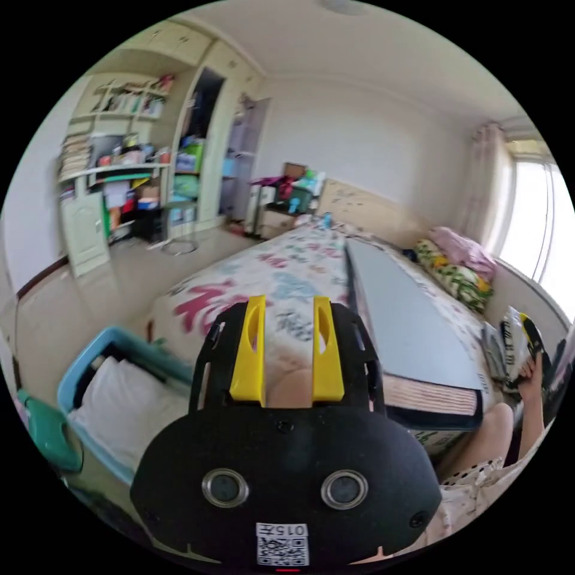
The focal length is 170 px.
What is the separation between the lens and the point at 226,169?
2340 millimetres

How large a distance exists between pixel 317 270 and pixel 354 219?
1980mm

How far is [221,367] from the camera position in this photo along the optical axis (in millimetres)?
71

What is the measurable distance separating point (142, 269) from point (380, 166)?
3.25 m

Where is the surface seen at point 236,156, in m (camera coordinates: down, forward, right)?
(-2.476, 2.346, -0.962)

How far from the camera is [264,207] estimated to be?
213.6 cm

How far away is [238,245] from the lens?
7.272ft

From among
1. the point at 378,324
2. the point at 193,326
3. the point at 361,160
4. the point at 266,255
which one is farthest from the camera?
the point at 361,160

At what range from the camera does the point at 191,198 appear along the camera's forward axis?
6.873ft

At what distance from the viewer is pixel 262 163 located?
2299 mm

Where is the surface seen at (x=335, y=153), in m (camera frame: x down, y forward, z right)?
(-2.067, 1.918, 0.661)

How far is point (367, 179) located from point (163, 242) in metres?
2.98

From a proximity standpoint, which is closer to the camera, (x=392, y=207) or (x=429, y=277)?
(x=429, y=277)

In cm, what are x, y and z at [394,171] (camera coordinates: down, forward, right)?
(-175.0, 174.8, 149.0)

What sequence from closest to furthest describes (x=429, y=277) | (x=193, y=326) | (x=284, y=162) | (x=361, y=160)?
(x=193, y=326), (x=429, y=277), (x=361, y=160), (x=284, y=162)

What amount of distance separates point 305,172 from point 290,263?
2171 mm

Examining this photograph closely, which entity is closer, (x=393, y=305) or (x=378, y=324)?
(x=378, y=324)

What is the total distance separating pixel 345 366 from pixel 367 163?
281.6cm

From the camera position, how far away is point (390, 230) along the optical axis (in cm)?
210.7

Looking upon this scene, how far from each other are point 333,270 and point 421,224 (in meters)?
2.29

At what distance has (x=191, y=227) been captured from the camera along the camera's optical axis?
7.240 ft

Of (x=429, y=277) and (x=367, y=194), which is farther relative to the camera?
(x=367, y=194)

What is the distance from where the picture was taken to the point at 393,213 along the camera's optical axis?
2.00 metres
